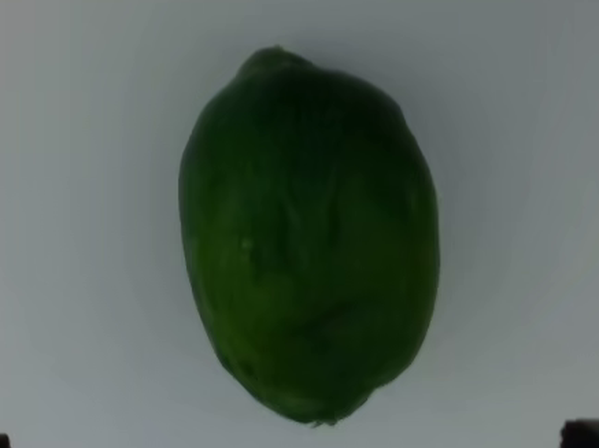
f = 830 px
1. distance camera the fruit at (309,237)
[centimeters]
Estimated at 16.0 centimeters.
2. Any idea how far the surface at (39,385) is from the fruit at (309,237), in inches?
approx 3.6 inches
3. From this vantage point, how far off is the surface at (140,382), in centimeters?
Approximately 21.0 centimeters.
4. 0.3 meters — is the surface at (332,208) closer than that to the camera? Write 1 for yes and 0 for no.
1
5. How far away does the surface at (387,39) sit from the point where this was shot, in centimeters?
About 21.1 centimeters from the camera.
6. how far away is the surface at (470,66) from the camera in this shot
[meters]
That's 0.212 meters.
